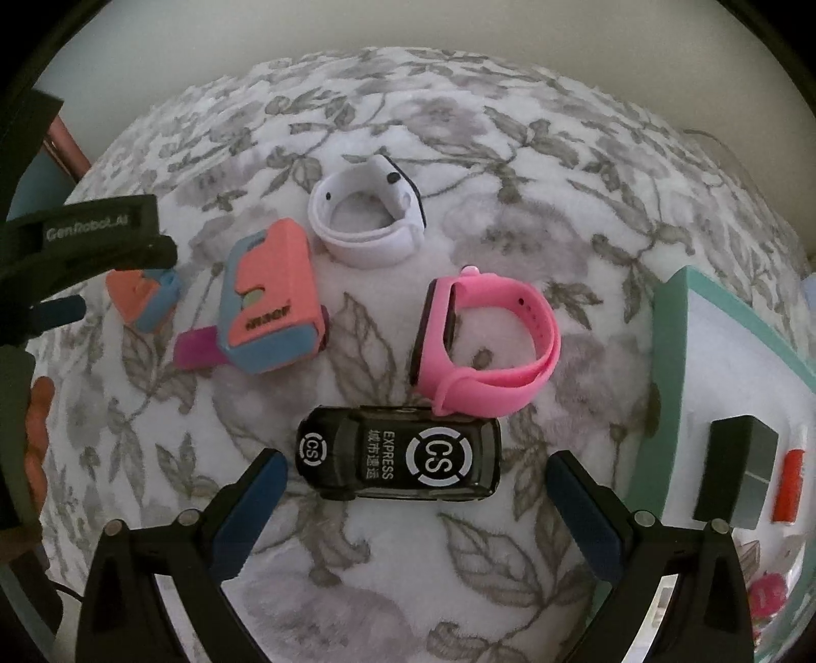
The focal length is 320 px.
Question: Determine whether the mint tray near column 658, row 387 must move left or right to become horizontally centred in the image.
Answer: left

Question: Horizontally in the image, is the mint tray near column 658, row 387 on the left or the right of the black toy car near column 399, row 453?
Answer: right

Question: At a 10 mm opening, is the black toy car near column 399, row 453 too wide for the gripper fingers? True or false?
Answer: True

